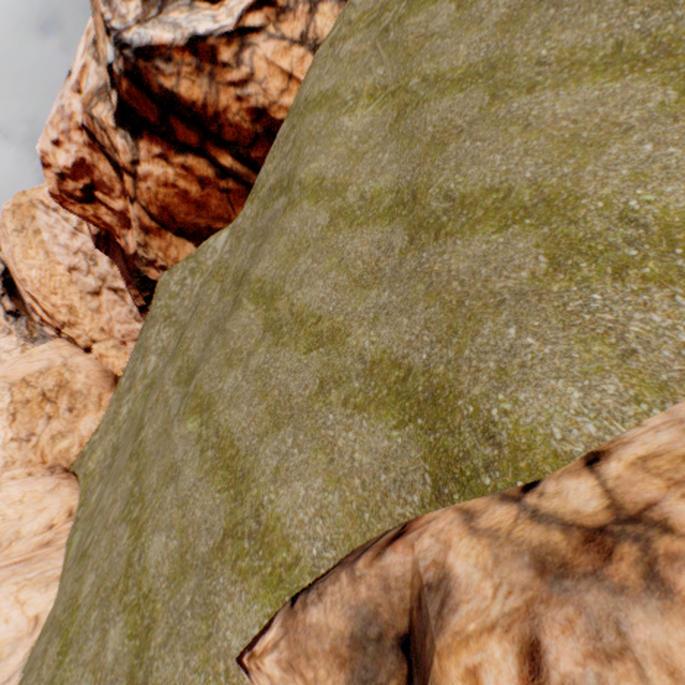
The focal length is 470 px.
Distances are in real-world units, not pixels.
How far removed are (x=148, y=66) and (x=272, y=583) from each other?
72.6ft

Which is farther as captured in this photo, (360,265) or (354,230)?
(354,230)

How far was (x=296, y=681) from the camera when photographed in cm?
487

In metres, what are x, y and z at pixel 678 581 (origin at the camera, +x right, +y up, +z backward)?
(1.75, -1.24, -2.45)

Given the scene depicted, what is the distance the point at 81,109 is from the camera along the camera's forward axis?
1005 inches

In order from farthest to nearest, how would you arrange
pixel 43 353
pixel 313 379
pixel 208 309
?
pixel 43 353, pixel 208 309, pixel 313 379

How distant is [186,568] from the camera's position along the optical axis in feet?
27.9

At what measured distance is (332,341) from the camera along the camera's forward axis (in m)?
8.76

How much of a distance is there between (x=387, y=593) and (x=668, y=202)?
5.33 metres

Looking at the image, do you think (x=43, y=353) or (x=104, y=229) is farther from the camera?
(x=43, y=353)

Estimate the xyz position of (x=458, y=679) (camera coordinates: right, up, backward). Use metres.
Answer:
(0.80, -2.31, -3.24)

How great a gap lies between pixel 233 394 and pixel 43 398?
27.9 meters

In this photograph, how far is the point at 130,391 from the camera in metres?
27.1

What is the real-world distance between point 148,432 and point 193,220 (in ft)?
49.0

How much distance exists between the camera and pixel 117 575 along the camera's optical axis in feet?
35.1

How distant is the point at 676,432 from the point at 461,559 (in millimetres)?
2085

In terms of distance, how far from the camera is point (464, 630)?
11.0 feet

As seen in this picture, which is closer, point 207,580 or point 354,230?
point 207,580

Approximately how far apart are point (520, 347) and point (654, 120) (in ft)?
12.1

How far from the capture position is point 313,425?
309 inches

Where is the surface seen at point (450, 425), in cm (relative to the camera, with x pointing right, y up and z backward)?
(133, -102, -581)

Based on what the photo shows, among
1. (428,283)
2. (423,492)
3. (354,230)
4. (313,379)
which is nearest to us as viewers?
(423,492)

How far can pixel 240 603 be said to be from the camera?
22.3ft
